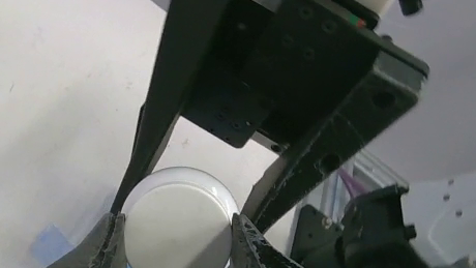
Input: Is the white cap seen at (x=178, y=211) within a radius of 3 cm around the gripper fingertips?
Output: yes
